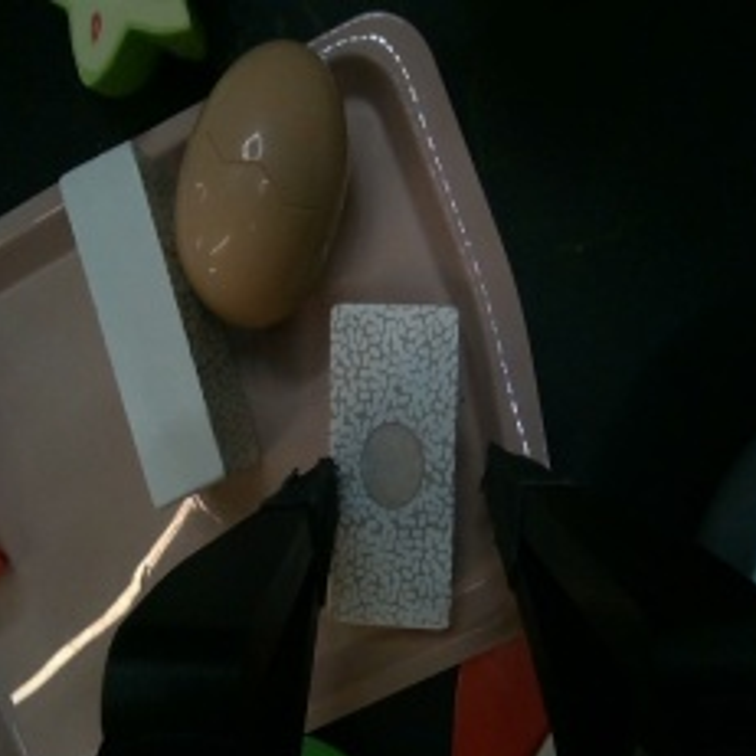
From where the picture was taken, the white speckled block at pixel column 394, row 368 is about 13.9 centimeters away.
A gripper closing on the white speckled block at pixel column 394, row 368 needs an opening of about 3.1 centimeters.
